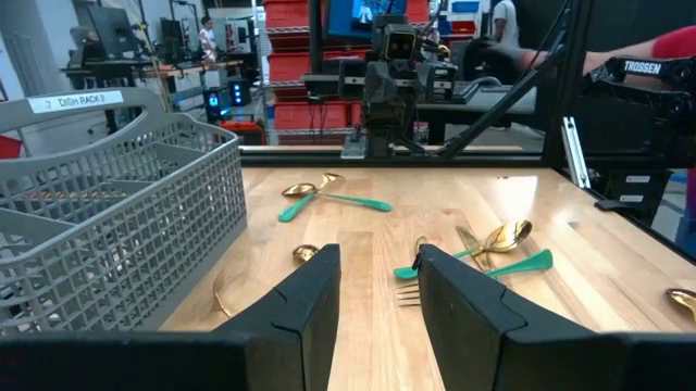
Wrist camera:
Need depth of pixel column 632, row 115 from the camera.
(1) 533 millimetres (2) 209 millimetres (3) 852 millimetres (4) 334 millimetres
(3)
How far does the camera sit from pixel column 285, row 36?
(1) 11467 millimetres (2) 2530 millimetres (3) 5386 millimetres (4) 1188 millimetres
(2)
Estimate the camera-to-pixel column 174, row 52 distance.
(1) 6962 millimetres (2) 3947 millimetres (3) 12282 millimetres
(2)
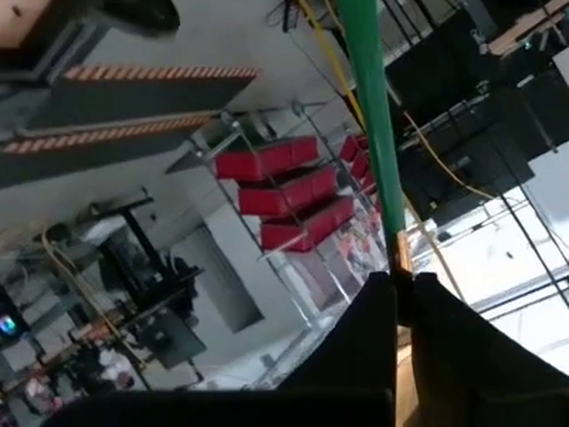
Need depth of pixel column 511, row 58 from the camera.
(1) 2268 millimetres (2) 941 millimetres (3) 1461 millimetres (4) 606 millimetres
(1)
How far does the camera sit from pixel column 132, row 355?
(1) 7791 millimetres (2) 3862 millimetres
(2)
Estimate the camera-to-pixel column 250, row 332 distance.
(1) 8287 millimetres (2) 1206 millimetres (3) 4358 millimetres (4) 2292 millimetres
(3)
